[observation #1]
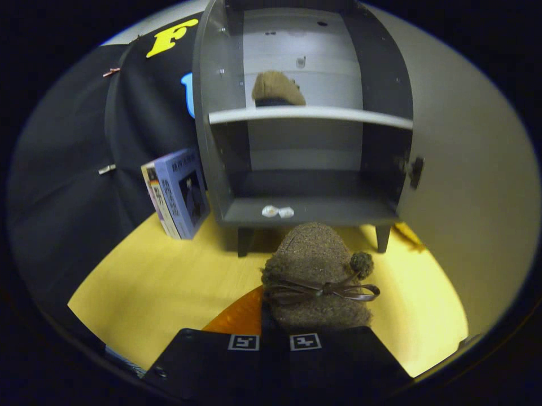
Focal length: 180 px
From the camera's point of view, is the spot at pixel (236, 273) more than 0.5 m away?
no
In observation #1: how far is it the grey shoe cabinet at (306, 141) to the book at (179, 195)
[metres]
0.393 m
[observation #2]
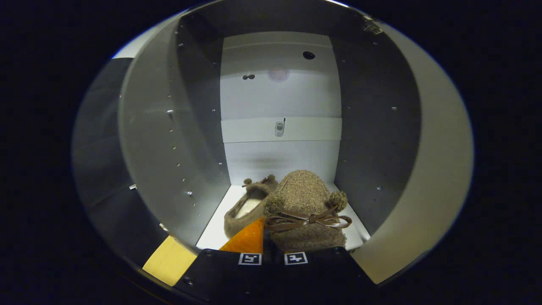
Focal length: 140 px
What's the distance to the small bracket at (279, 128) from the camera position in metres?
0.375 m
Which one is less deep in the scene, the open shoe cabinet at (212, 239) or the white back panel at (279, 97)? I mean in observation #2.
the open shoe cabinet
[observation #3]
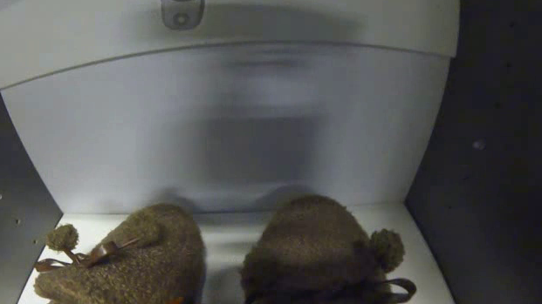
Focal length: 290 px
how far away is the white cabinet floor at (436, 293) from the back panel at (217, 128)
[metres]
0.212 m
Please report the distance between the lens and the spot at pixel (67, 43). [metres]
0.144 m
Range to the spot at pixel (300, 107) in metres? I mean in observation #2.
0.355 m
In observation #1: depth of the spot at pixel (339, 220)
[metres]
0.300 m
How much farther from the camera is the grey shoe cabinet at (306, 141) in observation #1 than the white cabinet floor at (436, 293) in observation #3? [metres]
0.359 m
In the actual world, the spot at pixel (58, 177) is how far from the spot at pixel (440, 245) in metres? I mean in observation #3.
0.330 m
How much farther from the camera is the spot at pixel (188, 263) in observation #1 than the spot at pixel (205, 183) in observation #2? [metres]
0.100 m
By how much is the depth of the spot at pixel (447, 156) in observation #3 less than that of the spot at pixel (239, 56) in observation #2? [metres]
0.112 m
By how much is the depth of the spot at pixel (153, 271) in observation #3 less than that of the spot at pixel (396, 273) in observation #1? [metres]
0.176 m
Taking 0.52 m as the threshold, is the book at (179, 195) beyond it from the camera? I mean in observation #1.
no
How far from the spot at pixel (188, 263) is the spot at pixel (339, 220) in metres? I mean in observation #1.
0.345 m
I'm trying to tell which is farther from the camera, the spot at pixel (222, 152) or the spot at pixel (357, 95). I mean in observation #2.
the spot at pixel (222, 152)
